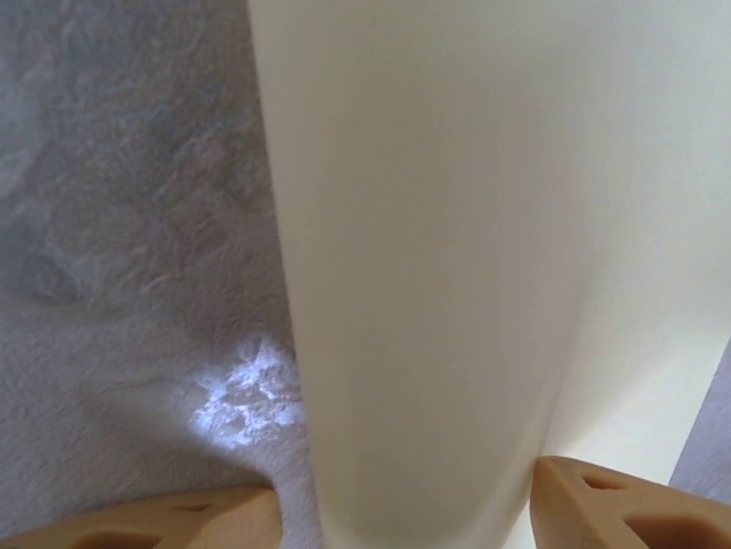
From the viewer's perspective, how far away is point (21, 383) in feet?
0.21

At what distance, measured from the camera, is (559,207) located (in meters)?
0.07

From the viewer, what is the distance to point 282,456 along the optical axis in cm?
8.4

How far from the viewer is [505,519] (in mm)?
103

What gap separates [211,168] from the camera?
0.186ft

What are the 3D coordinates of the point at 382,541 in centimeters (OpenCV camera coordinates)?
(0.3, 4.9, 9.7)

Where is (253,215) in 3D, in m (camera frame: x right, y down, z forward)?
(-0.012, -0.007, 0.061)

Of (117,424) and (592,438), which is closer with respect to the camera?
(117,424)

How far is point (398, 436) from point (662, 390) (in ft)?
0.19

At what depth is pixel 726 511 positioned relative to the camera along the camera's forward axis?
0.07m

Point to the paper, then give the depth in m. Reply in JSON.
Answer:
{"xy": [499, 208], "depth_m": 0.069}

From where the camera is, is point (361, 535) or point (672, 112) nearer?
point (672, 112)

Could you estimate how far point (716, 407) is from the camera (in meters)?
0.12

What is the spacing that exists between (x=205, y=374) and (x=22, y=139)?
3.5cm

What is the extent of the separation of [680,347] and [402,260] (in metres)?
0.06

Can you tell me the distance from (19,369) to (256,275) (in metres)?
0.03

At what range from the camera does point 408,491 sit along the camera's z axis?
9.1cm

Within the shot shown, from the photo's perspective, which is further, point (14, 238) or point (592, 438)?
point (592, 438)
